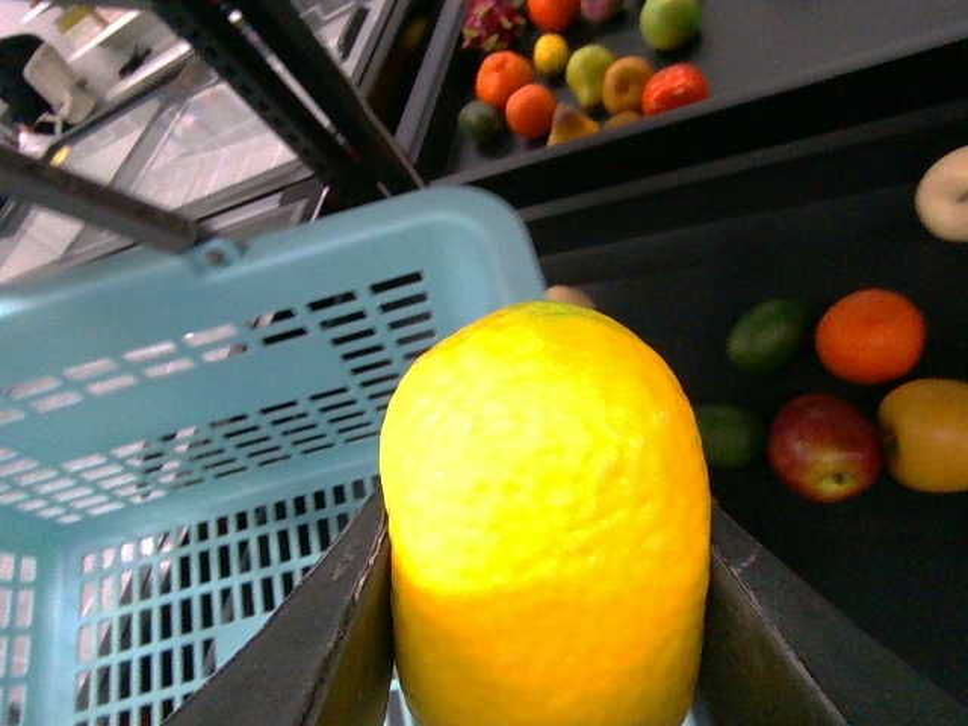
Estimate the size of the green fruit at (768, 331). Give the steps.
Physical size ~ 6.8 cm
Endpoints: (768, 300), (768, 371)
Apparent size = 371 - 300 = 71 px
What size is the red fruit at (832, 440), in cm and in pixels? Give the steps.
Physical size ~ 8.3 cm
Endpoints: (787, 486), (862, 411)
Apparent size = sqrt((862 - 787)**2 + (486 - 411)**2) = 106 px
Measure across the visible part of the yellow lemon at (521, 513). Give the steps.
Physical size ~ 4.2 cm
Endpoints: (389, 513), (710, 513)
Apparent size = 710 - 389 = 321 px
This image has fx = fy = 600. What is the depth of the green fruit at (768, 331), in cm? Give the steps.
Depth = focal length * physical size / apparent size = 600 * 6.8 / 71 = 57.5 cm
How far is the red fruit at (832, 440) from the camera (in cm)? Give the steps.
Depth = focal length * physical size / apparent size = 600 * 8.3 / 106 = 47.0 cm
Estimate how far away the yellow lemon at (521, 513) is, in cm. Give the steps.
Depth = focal length * physical size / apparent size = 600 * 4.2 / 321 = 7.9 cm
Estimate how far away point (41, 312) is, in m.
0.25
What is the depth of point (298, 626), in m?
0.07
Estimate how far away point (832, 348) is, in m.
0.52
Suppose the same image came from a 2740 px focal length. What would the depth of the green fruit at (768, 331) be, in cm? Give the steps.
Depth = focal length * physical size / apparent size = 2740 * 6.8 / 71 = 262.4 cm
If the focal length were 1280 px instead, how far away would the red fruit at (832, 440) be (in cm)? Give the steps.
Depth = focal length * physical size / apparent size = 1280 * 8.3 / 106 = 100.2 cm
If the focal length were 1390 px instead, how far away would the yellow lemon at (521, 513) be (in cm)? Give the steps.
Depth = focal length * physical size / apparent size = 1390 * 4.2 / 321 = 18.2 cm
